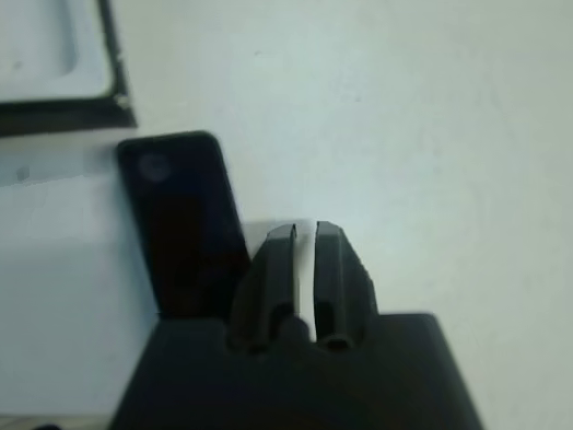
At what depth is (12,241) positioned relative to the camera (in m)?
0.093

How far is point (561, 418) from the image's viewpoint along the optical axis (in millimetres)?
165

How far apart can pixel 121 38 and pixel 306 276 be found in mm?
95

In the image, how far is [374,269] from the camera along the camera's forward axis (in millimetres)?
130

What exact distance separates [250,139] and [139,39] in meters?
0.044

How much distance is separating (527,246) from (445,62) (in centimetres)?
10.0

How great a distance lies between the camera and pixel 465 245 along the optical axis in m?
0.146

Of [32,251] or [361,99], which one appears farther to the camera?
[361,99]

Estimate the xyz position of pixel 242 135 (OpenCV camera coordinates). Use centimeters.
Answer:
(-1.5, -2.7, 11.5)

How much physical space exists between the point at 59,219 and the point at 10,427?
2.35 inches

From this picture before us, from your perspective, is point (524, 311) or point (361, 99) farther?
point (524, 311)

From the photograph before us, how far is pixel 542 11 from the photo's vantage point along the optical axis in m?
0.168

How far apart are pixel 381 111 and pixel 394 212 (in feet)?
0.137

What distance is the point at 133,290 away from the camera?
0.334 ft

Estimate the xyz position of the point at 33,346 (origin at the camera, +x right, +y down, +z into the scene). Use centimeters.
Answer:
(-7.2, 3.8, 9.3)

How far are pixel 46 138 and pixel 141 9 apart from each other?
1.91 inches

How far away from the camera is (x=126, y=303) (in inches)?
3.98

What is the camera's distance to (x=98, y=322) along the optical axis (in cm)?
9.8

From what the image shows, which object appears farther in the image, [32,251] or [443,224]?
[443,224]

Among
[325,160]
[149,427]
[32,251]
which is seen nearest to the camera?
[149,427]

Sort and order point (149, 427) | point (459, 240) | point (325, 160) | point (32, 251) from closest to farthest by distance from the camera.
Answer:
point (149, 427) < point (32, 251) < point (325, 160) < point (459, 240)

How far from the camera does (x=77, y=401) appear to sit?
95 millimetres

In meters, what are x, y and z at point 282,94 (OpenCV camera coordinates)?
(-0.001, -0.043, 0.121)
